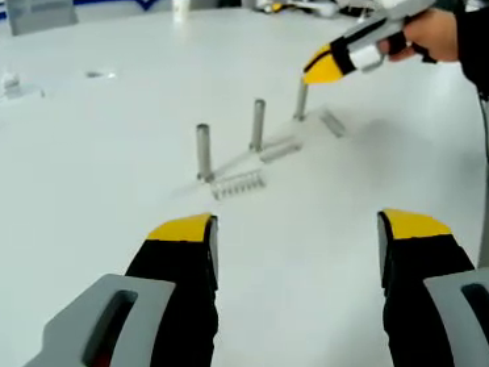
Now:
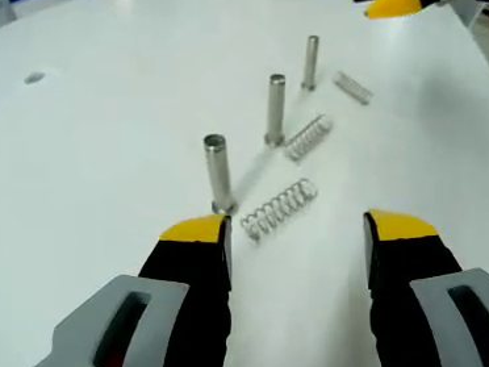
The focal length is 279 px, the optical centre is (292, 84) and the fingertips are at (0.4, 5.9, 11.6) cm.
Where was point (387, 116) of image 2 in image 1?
[358, 147]
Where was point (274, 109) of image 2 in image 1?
[257, 125]
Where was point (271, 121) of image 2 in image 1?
[254, 134]
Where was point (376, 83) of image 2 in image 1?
[354, 123]
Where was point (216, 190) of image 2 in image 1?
[200, 161]
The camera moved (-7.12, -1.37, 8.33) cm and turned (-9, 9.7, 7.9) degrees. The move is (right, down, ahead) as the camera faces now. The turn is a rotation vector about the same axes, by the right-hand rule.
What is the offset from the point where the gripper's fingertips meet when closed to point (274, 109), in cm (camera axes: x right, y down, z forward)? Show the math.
In image 1: (257, 125)
Lens distortion: small
With the camera's turn undone = (257, 125) rotated by (9, -9.7, -7.9) degrees = (211, 89)
Parallax in x = 211 − 274 = -63 px
Pixels from centre = 211 − 292 = -81 px
Depth = (focal length × move right − pixels from centre × move ahead) / parallax = (279 × (-7.12) − (-81) × 8.33) / (-63) = (-1986.48 − (-674.73)) / (-63) = -1311.75 / (-63) = 20.8 cm
Right of the camera = (x − centre x) × depth / focal length = (274 − 292) × 20.8 / 279 = -1.3 cm
Down from the camera = (y − centre y) × depth / focal length = (109 − 84) × 20.8 / 279 = 1.9 cm
From the fingertips = (right, down, depth) − fingertips = (-1.3, 1.9, 20.8) − (0.4, 5.9, 11.6) = (-1.7, -4.0, 9.2) cm
Between the fingers? no
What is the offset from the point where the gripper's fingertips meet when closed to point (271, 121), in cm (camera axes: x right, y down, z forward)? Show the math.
In image 1: (254, 134)
Lens distortion: small
With the camera's turn undone = (254, 134) rotated by (9, -9.7, -7.9) degrees = (210, 99)
Parallax in x = 210 − 271 = -61 px
Pixels from centre = 210 − 292 = -82 px
Depth = (focal length × move right − pixels from centre × move ahead) / parallax = (279 × (-7.12) − (-82) × 8.33) / (-61) = (-1986.48 − (-683.06)) / (-61) = -1303.42 / (-61) = 21.4 cm
Right of the camera = (x − centre x) × depth / focal length = (271 − 292) × 21.4 / 279 = -1.6 cm
Down from the camera = (y − centre y) × depth / focal length = (121 − 84) × 21.4 / 279 = 2.8 cm
From the fingertips = (right, down, depth) − fingertips = (-1.6, 2.8, 21.4) − (0.4, 5.9, 11.6) = (-2.0, -3.1, 9.8) cm
Between the fingers? no
